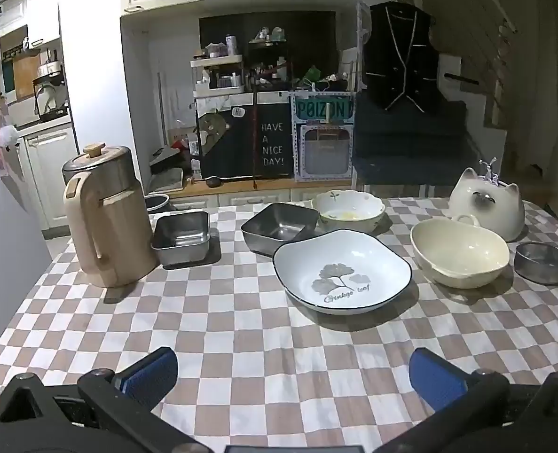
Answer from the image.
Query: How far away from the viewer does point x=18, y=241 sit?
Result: Roughly 105.3 centimetres
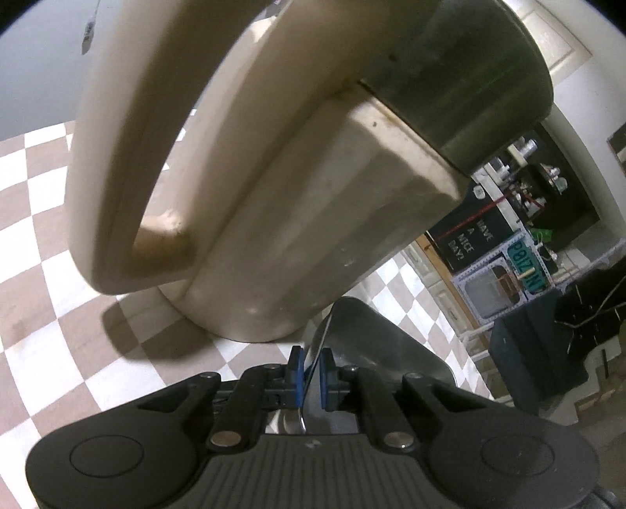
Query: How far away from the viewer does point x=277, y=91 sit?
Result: Roughly 7.4 centimetres
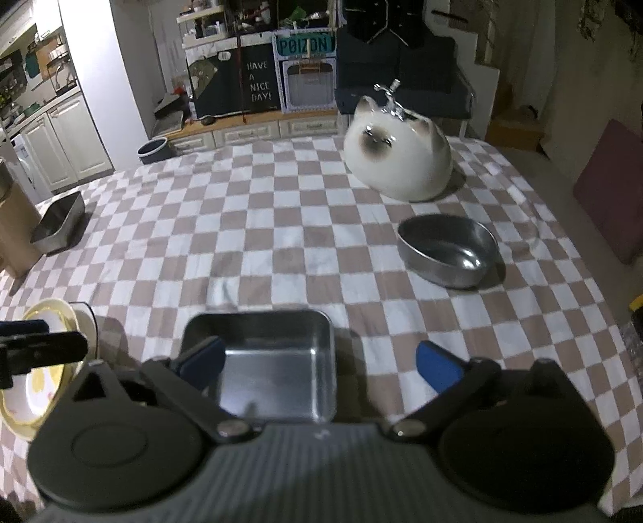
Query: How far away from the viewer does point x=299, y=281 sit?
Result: Roughly 33.9 centimetres
